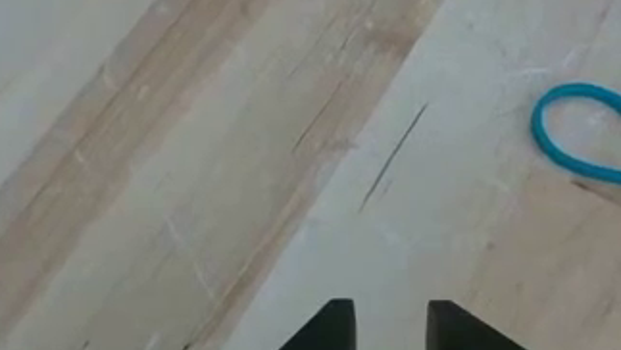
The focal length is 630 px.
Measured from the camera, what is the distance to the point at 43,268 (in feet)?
0.496

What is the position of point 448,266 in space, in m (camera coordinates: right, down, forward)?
(0.034, 0.023, 0.152)

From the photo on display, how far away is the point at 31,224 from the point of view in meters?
0.157

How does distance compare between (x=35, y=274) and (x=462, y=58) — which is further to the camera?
(x=462, y=58)

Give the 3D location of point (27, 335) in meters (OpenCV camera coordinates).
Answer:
(-0.064, 0.037, 0.143)

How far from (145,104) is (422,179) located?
0.255ft

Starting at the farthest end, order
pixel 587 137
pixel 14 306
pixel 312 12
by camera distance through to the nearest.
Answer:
pixel 312 12, pixel 587 137, pixel 14 306

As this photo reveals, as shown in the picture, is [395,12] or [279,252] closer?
[279,252]

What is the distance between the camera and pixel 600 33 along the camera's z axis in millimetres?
189

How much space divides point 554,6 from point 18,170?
162mm

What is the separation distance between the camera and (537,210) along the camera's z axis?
159mm

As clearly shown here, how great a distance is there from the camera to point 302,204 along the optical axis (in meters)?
0.160

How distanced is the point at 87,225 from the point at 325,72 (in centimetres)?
7.7

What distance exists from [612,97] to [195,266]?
124 mm

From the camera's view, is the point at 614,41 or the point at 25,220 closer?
the point at 25,220

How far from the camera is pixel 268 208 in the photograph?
159 mm

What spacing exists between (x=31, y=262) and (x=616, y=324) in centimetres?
14.2

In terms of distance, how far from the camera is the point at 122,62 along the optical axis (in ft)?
0.597

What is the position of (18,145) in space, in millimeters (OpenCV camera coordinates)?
(-76, -7, 168)

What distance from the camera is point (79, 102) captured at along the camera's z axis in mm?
175

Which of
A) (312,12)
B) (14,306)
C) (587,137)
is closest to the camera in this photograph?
(14,306)

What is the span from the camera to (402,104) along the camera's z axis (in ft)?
0.576

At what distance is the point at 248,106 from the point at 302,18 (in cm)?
3.5
